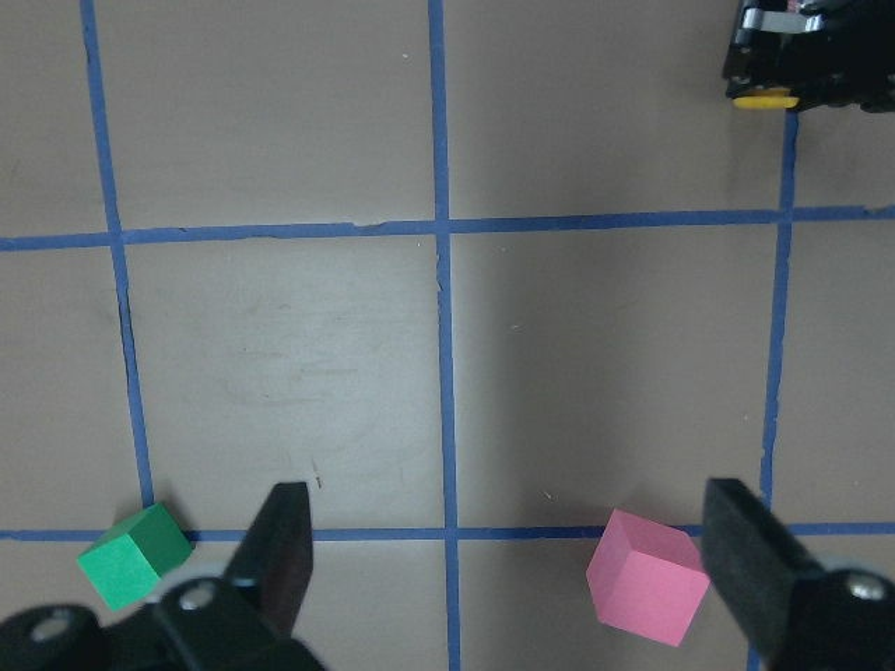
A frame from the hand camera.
**Question:** Horizontally in the image, is the green cube seen at x=144, y=545 on the left or the right of the pink cube seen at x=648, y=580?
A: left
B: right
**Answer:** A

**Question:** Is the gripper opening of 5 inches too narrow to fit around the pink cube seen at x=648, y=580?
A: Yes
B: No
**Answer:** B

